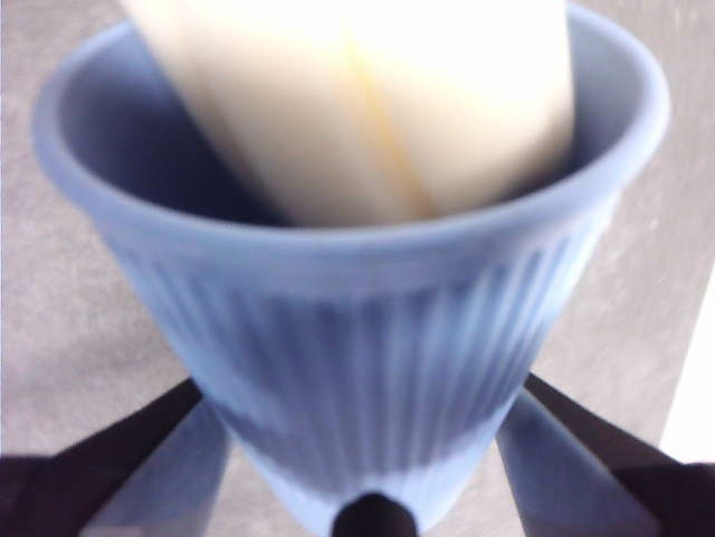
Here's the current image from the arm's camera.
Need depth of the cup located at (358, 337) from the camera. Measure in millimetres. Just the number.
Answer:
60
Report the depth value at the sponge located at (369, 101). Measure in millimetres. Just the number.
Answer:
93
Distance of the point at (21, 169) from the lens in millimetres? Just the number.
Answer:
154
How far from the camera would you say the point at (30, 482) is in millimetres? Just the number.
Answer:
56
